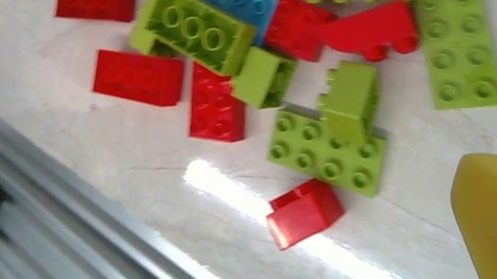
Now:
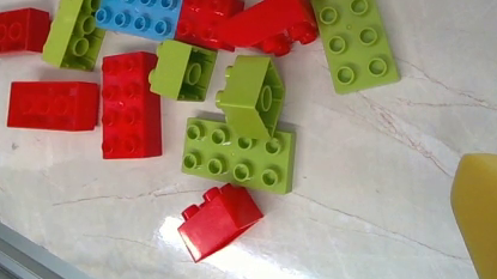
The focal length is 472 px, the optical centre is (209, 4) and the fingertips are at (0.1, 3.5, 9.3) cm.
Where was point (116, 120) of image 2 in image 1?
[205, 103]
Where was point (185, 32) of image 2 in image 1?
[275, 37]
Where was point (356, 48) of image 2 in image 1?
[462, 67]
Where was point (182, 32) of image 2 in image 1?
[272, 37]
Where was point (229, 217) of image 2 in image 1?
[319, 214]
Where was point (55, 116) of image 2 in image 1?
[140, 89]
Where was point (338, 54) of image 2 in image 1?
[442, 71]
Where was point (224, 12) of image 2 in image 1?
[322, 18]
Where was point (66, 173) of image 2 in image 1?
[145, 140]
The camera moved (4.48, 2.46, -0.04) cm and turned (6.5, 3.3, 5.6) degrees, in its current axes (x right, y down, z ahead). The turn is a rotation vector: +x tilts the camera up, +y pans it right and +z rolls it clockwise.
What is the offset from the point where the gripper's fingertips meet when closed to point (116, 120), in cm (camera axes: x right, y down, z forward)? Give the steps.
In image 1: (205, 103)
Lens distortion: small
Without the rotation = (205, 103) rotated by (-6.5, -3.3, -5.6) degrees = (190, 162)
Disparity in x = 190 - 116 = 74 px
Pixels from centre = 190 - 209 = -19 px
Depth = (focal length * move right - pixels from centre * move ahead) / disparity = (472 * 4.48 - (-19) * (-0.04)) / 74 = (2114.56 - 0.76) / 74 = 2113.8 / 74 = 28.6 cm
Right of the camera = (x - centre x) * depth / focal length = (116 - 209) * 28.6 / 472 = -5.6 cm
Down from the camera = (y - centre y) * depth / focal length = (120 - 4) * 28.6 / 472 = 7.0 cm
Offset = (right, down, depth) - fingertips = (-5.6, 7.0, 28.6) - (0.1, 3.5, 9.3) = (-5.7, 3.5, 19.3) cm
If I closed now, would that point be between the fingertips? no
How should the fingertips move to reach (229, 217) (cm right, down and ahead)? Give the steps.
In image 1: (319, 214)
Lens distortion: small
Without the rotation = (319, 214) rotated by (-6.5, -3.3, -5.6) degrees = (320, 267)
Disparity in x = 320 - 229 = 91 px
Pixels from centre = 320 - 209 = 111 px
Depth = (focal length * move right - pixels from centre * move ahead) / disparity = (472 * 4.48 - 111 * (-0.04)) / 91 = (2114.56 - (-4.44)) / 91 = 2119 / 91 = 23.3 cm
Right of the camera = (x - centre x) * depth / focal length = (229 - 209) * 23.3 / 472 = 1.0 cm
Down from the camera = (y - centre y) * depth / focal length = (217 - 4) * 23.3 / 472 = 10.5 cm
Offset = (right, down, depth) - fingertips = (1.0, 10.5, 23.3) - (0.1, 3.5, 9.3) = (0.9, 7.0, 14.0) cm
If I closed now, would that point be between the fingertips? no
